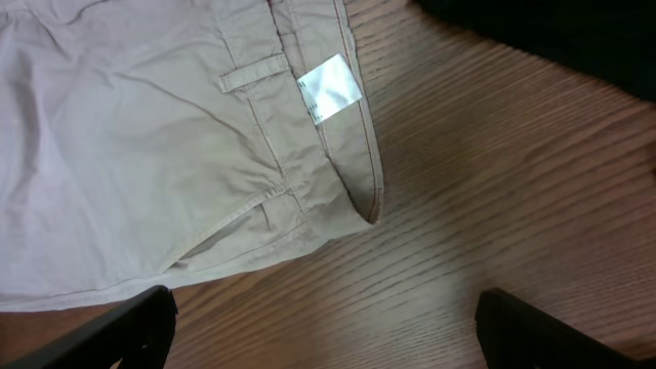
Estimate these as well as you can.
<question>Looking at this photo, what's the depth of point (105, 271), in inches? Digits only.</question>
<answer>13.2</answer>
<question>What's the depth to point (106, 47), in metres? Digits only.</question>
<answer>0.278</answer>
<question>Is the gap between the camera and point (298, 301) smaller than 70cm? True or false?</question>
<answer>true</answer>
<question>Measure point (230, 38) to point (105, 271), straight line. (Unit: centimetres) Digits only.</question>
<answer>26.3</answer>
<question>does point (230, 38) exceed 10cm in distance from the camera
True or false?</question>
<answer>true</answer>
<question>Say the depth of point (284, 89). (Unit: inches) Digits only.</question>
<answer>10.3</answer>
